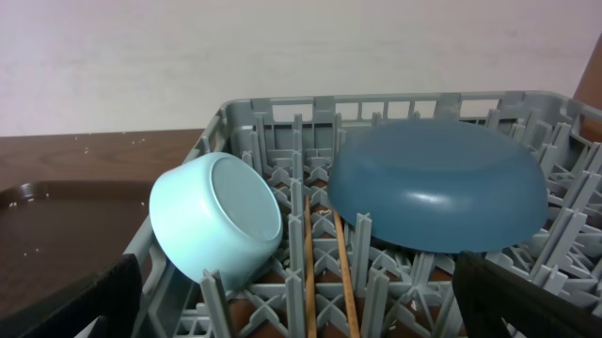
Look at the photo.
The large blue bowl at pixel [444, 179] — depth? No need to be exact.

9 inches or so.

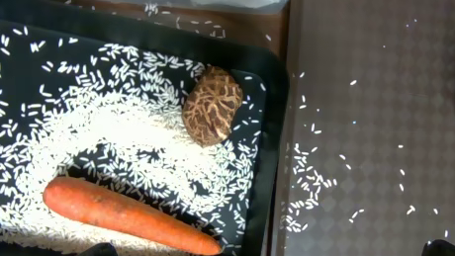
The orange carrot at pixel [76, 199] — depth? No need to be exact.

9 inches or so.

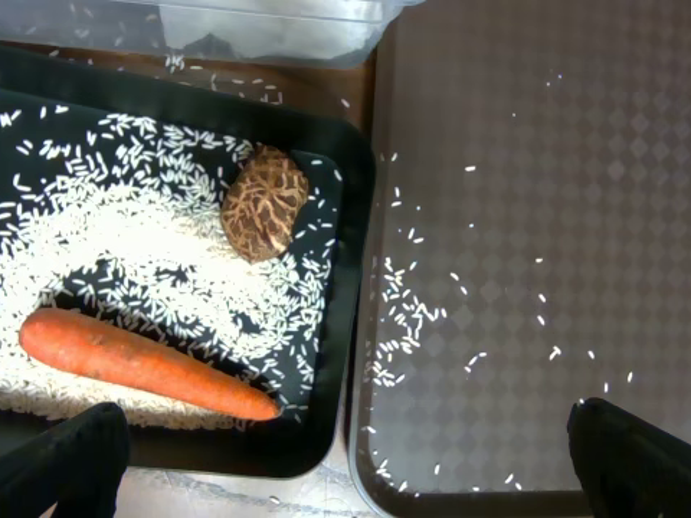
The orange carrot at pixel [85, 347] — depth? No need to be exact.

9 inches or so.

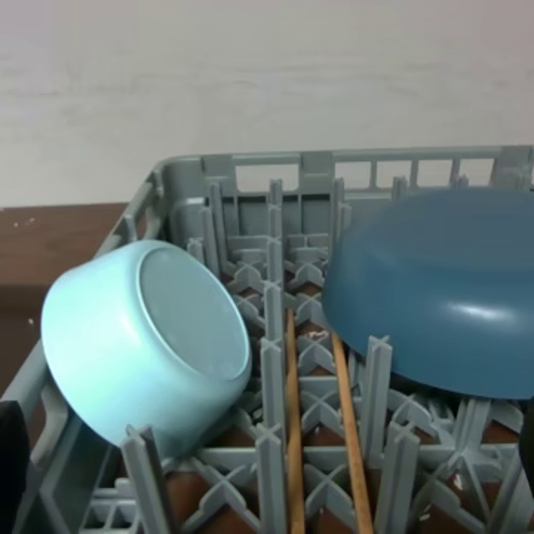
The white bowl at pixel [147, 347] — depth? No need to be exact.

9 inches or so.

